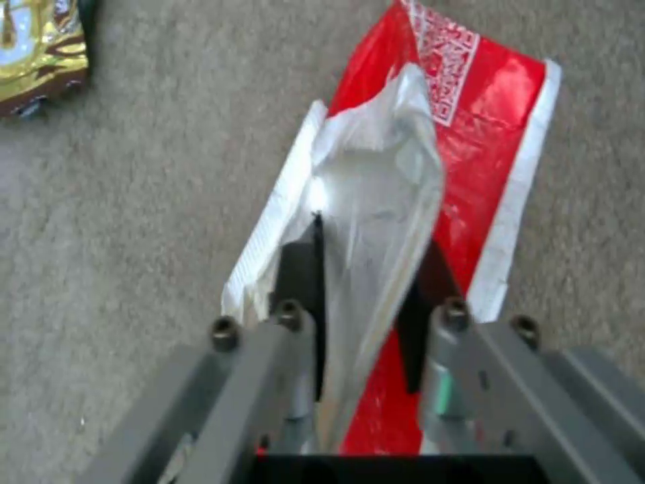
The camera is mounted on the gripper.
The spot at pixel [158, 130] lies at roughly 14 centimetres from the camera.
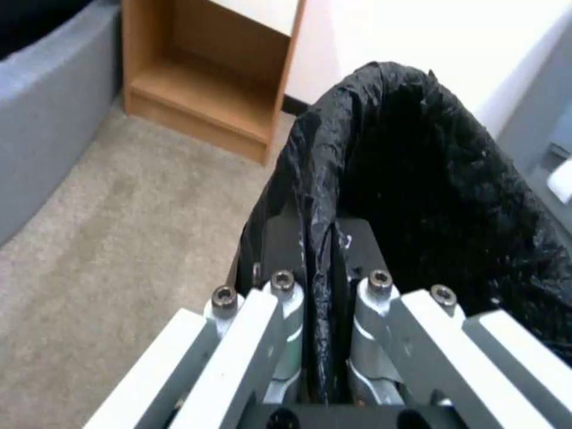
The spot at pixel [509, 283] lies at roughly 23 centimetres from the camera.
